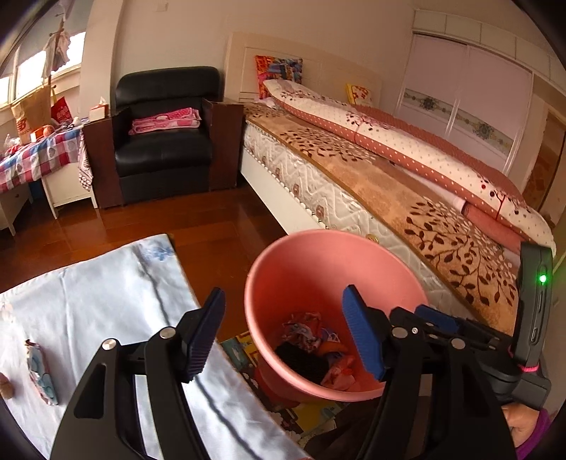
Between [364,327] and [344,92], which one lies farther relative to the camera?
[344,92]

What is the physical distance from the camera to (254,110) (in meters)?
1.184

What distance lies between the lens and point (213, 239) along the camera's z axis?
997mm

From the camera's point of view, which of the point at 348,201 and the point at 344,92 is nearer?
the point at 348,201

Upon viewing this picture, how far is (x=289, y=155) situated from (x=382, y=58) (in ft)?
7.422

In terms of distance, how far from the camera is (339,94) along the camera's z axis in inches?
70.64

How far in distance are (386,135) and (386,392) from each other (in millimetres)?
832

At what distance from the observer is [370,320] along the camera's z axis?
0.083m

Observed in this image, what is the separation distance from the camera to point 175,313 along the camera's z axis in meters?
0.196

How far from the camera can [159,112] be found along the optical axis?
1133mm

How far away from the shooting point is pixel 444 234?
0.405m

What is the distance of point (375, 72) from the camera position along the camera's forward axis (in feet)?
5.962

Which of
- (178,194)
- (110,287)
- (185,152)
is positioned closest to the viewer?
(110,287)

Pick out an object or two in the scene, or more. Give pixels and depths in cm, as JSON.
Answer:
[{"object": "pale blue cloth", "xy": [107, 300], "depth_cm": 18.4}]

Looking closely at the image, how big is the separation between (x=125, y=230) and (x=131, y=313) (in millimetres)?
985

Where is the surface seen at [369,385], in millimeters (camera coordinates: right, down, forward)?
(108, 194, 211)

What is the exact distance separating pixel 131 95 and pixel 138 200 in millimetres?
794

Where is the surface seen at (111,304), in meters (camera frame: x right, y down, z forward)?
(-0.200, 0.082, 0.183)
